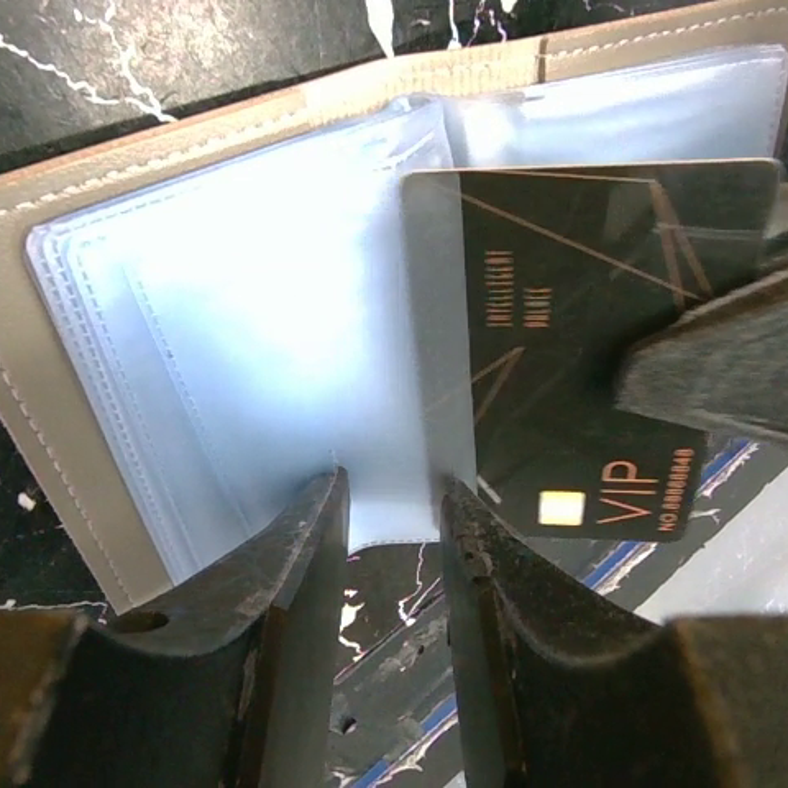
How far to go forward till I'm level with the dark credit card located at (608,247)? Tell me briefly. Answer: 0.008m from the fingertips.
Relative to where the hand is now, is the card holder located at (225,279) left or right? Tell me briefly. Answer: Left!
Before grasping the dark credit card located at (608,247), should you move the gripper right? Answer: yes
